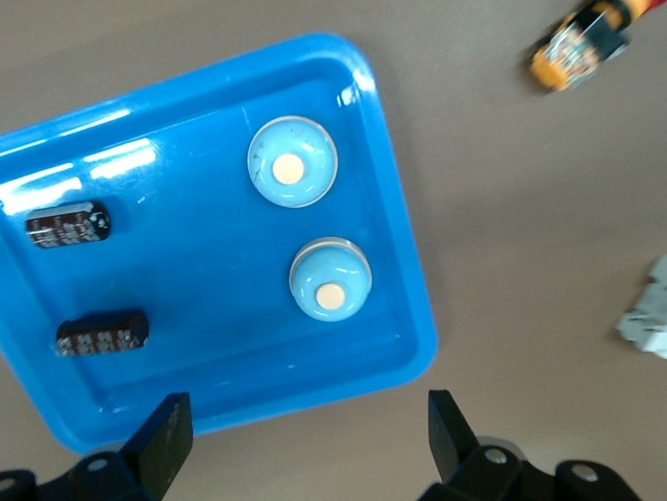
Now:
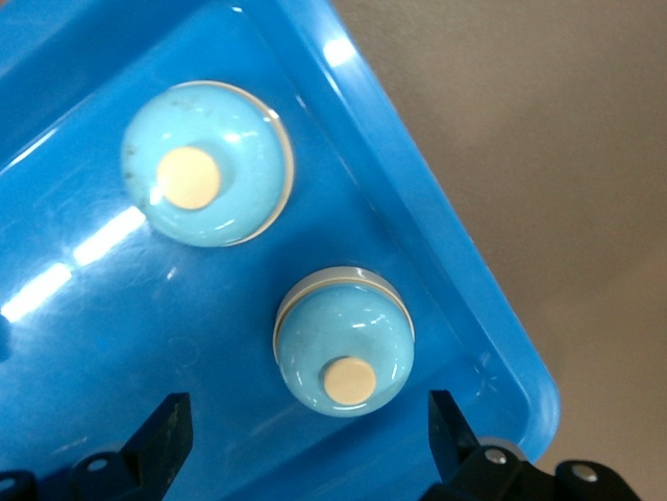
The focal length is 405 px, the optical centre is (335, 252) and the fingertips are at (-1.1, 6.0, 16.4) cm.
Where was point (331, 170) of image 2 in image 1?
[354, 184]
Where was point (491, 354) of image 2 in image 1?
[408, 315]
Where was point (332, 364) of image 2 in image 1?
[324, 285]
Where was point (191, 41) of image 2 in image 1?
[303, 94]
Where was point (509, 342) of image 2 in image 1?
[420, 312]
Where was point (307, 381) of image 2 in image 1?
[307, 291]
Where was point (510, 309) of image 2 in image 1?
[427, 295]
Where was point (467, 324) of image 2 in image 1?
[400, 292]
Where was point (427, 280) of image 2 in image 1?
[386, 260]
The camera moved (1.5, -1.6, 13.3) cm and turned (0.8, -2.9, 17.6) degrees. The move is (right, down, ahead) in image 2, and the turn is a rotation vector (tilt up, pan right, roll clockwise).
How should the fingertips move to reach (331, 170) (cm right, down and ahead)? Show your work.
Same point in image 1: (354, 184)
Lens distortion: small, but the shift is too small to rely on once the turn is undone
Estimated depth ≈ 17.1 cm
Right of the camera = (x − centre x) × depth ÷ focal length = (331 − 335) × 17.1 ÷ 405 = -0.2 cm
Down from the camera = (y − centre y) × depth ÷ focal length = (170 − 252) × 17.1 ÷ 405 = -3.5 cm
Offset = (right, down, depth) − fingertips = (-0.2, -3.5, 17.1) − (-1.1, 6.0, 16.4) = (0.9, -9.5, 0.7) cm
Would closing now pinch that exact spot? no
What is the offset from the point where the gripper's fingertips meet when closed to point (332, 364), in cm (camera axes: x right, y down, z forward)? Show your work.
Same point in image 1: (324, 285)
Lens distortion: small
With the camera's turn undone = (324, 285) rotated by (-0.8, 2.9, -17.6) degrees = (356, 289)
Parallax in y = 289 − 364 = -75 px
Pixels from centre = 289 − 252 = 37 px
Depth = (focal length × move down − pixels from centre × move ahead) ÷ parallax = (405 × (-1.6) − 37 × 13.3) ÷ (-75) = (-648 − 492.1) ÷ (-75) = -1140.1 ÷ (-75) = 15.2 cm
Right of the camera = (x − centre x) × depth ÷ focal length = (332 − 335) × 15.2 ÷ 405 = -0.1 cm
Down from the camera = (y − centre y) × depth ÷ focal length = (364 − 252) × 15.2 ÷ 405 = 4.2 cm
Offset = (right, down, depth) − fingertips = (-0.1, 4.2, 15.2) − (-1.1, 6.0, 16.4) = (1.0, -1.8, -1.2) cm
Would closing now pinch that exact spot? no
